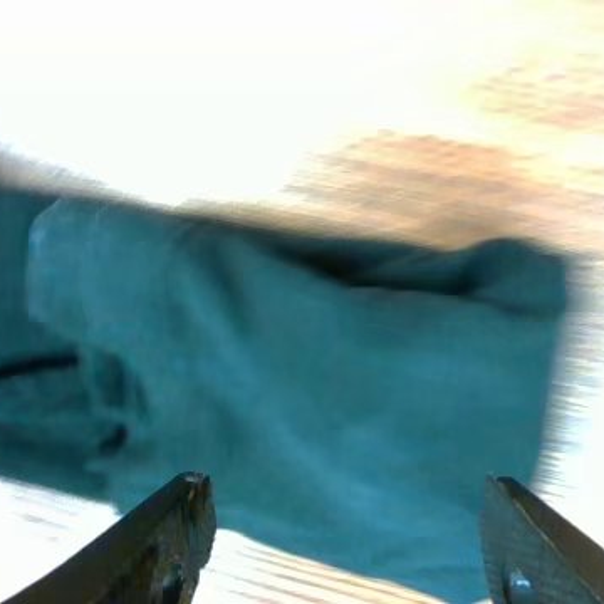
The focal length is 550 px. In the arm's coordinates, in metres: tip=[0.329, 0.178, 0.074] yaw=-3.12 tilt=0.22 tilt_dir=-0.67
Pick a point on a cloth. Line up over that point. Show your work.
Cloth: pixel (91, 344)
Spot straight below the gripper: (388, 345)
Error right in the picture ≈ -0.103 m
Error up in the picture ≈ -0.009 m
Picture right, in the arm's axes = (cos(yaw), sin(yaw)) = (cos(-3.12), sin(-3.12)) = (-1.000, -0.022)
Picture up, in the arm's axes = (-sin(yaw), cos(yaw)) = (0.022, -1.000)
Move = error right × picture right + error up × picture up = -0.103 × (-1.000, -0.022) + (-0.009) × (0.022, -1.000) = (0.103, 0.011) m
Target = tip + move = (0.329, 0.178) + (0.103, 0.011) = (0.432, 0.189) m
Distance to move = √(0.103² + 0.011²) = 0.104 m
Lined up before the move (within 0.02 m)? 0.104 ≥ 0.02, so no
